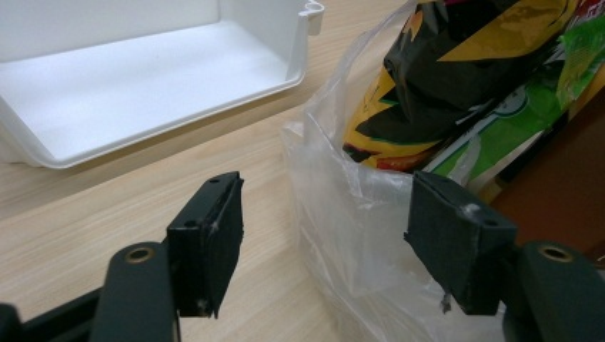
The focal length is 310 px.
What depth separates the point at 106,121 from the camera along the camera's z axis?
271mm

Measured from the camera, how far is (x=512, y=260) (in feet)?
0.231

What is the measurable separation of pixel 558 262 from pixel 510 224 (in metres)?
0.011

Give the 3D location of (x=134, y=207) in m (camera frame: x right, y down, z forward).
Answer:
(-0.120, 0.026, 0.220)

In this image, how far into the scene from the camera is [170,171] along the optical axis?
0.805 feet

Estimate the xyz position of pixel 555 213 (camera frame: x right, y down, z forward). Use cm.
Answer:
(12.5, 2.1, 15.1)

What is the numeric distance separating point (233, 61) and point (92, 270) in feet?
0.845

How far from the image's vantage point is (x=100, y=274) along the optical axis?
0.187 meters

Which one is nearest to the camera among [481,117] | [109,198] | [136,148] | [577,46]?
[577,46]

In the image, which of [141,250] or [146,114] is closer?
[141,250]

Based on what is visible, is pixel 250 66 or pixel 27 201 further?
pixel 250 66

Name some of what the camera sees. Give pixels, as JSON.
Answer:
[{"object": "plastic bag", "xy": [350, 235]}]

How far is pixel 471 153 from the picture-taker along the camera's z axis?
17.1cm

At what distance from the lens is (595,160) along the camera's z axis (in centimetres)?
13.5

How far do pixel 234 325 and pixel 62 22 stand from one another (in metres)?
0.346

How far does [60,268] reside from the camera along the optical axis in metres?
0.186

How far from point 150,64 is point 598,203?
1.247 feet

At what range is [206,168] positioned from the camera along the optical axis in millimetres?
252
